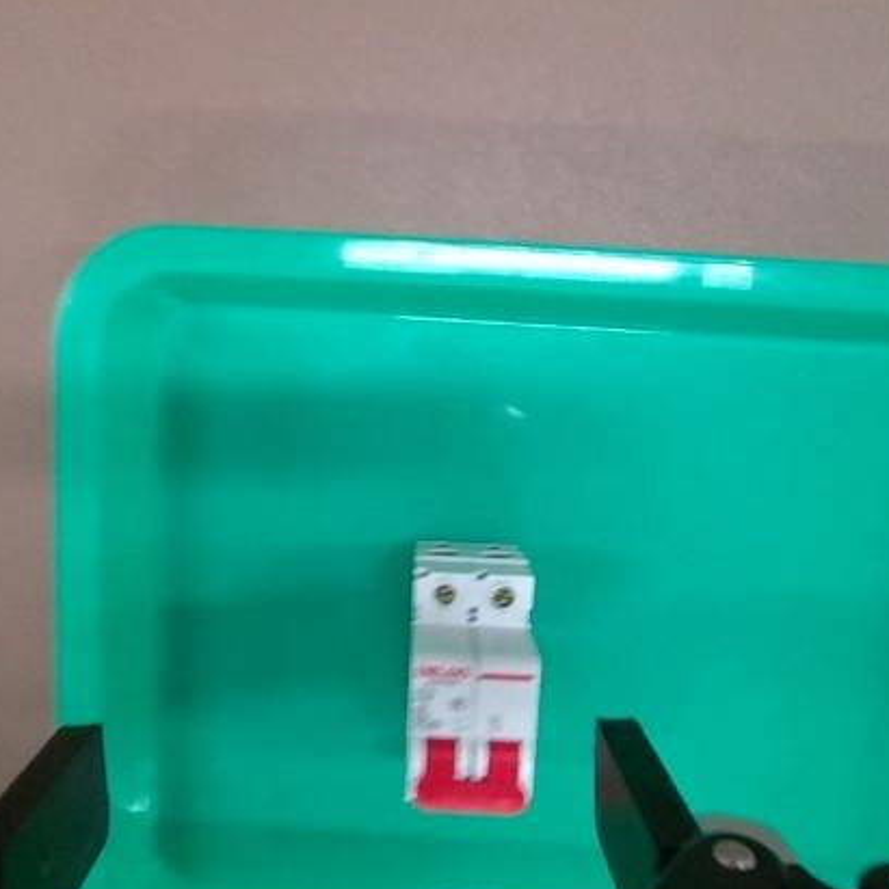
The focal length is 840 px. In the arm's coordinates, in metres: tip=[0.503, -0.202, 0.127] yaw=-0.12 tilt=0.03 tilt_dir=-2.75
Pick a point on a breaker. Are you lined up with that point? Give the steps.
Breaker: pixel (474, 671)
Spot straight below the gripper: (381, 552)
Error right in the image ~ 0.029 m
Error up in the image ~ -0.018 m
Image right, in the arm's axes = (cos(yaw), sin(yaw)) = (cos(-0.12), sin(-0.12)) = (0.993, -0.120)
Image up, in the arm's axes = (-sin(yaw), cos(yaw)) = (0.120, 0.993)
Move = error right * image right + error up * image up = 0.029 * (0.993, -0.120) + (-0.018) * (0.120, 0.993) = (0.027, -0.021) m
Target = tip + move = (0.503, -0.202) + (0.027, -0.021) = (0.530, -0.223) m
Distance to move = sqrt(0.027**2 + (-0.021)**2) = 0.034 m
Lined up (within 0.02 m)? 0.034 >= 0.02, so no
